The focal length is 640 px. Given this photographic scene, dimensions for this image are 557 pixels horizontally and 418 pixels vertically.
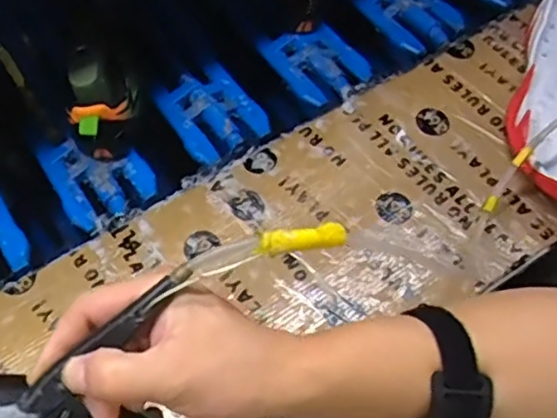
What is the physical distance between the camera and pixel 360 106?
25.41 inches

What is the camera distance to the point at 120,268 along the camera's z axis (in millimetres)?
559

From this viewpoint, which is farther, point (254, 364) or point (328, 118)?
point (328, 118)

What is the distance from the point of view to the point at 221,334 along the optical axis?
32.5 centimetres

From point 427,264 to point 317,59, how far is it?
0.900 feet

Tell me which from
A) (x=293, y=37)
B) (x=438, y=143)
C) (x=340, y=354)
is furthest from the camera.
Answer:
(x=293, y=37)

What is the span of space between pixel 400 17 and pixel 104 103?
1.205ft

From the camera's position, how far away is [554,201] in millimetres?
589

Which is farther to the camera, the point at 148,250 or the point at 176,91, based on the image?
the point at 176,91

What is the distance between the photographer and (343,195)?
1.972 ft

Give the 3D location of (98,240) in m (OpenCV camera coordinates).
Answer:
(-0.163, 0.028, 0.571)

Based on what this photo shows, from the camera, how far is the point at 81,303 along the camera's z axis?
1.090 feet

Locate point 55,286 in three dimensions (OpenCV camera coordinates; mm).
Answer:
(-193, 67, 547)

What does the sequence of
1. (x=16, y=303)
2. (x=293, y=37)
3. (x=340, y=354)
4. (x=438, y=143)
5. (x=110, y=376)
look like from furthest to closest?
(x=293, y=37)
(x=438, y=143)
(x=16, y=303)
(x=340, y=354)
(x=110, y=376)

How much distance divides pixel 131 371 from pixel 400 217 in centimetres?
35.0

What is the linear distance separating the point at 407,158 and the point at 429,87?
3.51 inches

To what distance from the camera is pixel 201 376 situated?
314 millimetres

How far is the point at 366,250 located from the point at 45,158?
0.34m

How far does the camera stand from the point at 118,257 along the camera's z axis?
563 millimetres

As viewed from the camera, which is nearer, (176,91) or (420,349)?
(420,349)

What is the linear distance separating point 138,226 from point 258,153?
0.449 ft

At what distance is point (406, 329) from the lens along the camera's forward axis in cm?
36.7

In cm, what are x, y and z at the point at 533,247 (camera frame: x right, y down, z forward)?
(22.3, 3.4, 57.8)
